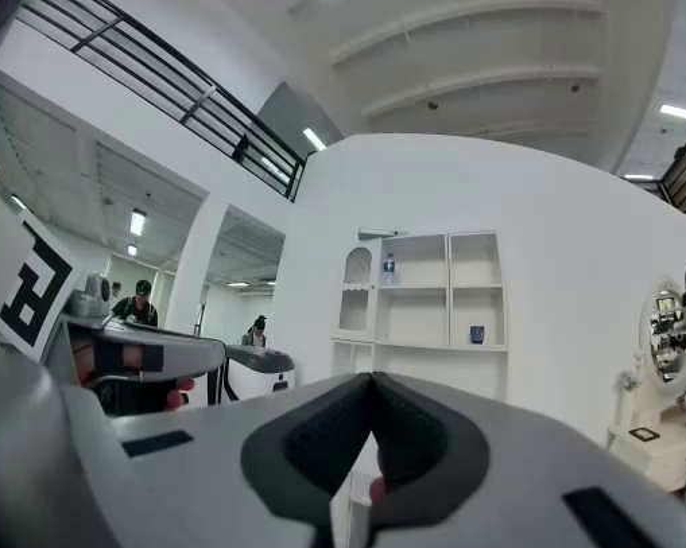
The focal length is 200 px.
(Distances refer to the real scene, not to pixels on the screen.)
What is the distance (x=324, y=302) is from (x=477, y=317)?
47.40 inches

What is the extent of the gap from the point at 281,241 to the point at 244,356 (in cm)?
180.7

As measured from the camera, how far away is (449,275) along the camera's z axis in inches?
38.58

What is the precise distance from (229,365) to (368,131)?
5403 millimetres

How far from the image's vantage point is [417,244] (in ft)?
4.023

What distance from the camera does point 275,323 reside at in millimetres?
2068

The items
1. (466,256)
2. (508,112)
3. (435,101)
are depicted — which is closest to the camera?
(466,256)

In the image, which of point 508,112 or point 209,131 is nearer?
point 209,131

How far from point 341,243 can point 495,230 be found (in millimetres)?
1256

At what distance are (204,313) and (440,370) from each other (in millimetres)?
8411

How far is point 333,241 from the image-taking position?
191.2 centimetres

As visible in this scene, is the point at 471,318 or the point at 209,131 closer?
the point at 471,318

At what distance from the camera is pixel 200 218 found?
1761 millimetres

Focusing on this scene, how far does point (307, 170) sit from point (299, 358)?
2411 millimetres

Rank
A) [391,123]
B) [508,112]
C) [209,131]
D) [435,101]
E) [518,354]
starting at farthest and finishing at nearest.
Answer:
[391,123] → [435,101] → [508,112] → [209,131] → [518,354]

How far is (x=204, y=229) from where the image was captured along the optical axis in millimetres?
1749

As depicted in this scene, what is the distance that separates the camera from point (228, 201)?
76.57 inches

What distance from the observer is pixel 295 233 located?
91.83 inches

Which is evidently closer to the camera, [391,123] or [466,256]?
[466,256]

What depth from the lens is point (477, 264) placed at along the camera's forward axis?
1122 millimetres

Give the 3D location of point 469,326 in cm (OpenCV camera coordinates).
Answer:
(74.8, 31.8, 104.4)

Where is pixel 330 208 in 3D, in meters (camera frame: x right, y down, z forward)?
(-0.136, -0.692, 2.092)

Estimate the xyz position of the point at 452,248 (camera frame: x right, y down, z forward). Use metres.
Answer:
(0.684, -0.165, 1.159)
